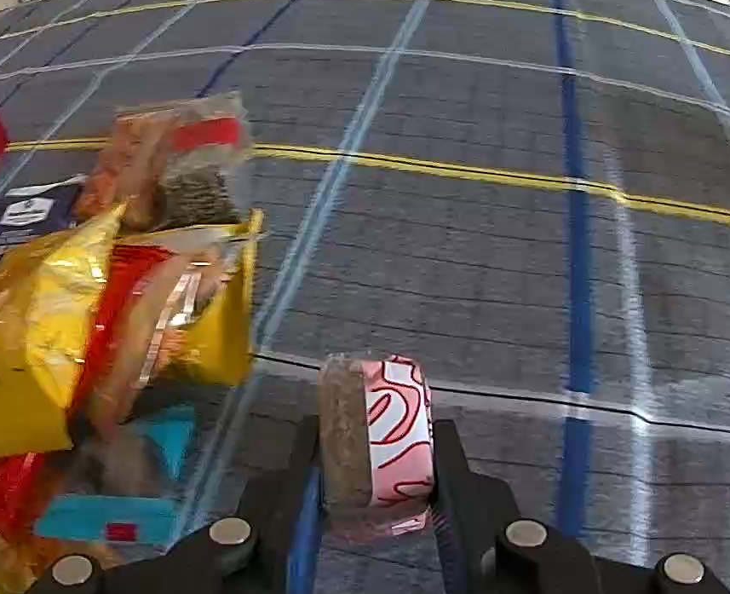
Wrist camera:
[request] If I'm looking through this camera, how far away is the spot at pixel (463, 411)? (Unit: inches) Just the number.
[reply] 6.1
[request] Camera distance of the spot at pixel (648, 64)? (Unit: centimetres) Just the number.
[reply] 28.6
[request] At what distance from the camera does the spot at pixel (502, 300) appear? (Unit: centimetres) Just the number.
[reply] 17.8
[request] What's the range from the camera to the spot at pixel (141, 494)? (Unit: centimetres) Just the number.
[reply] 11.8
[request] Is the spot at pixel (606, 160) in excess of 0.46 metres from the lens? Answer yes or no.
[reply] no
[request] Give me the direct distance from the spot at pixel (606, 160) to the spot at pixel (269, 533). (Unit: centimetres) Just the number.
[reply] 22.0
